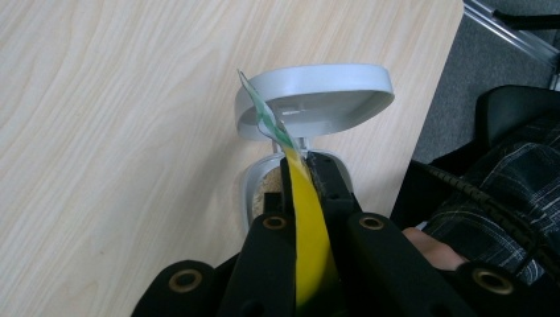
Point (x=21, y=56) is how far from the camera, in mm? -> Roughly 254 mm from the viewpoint.
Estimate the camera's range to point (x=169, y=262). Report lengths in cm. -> I'd say 25.9 cm.
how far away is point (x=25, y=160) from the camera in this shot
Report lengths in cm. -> Somewhere near 24.6 cm.
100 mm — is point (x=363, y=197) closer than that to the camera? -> nope
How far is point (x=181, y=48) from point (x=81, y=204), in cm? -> 17.1 cm
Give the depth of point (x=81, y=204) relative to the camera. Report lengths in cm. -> 25.1 cm.
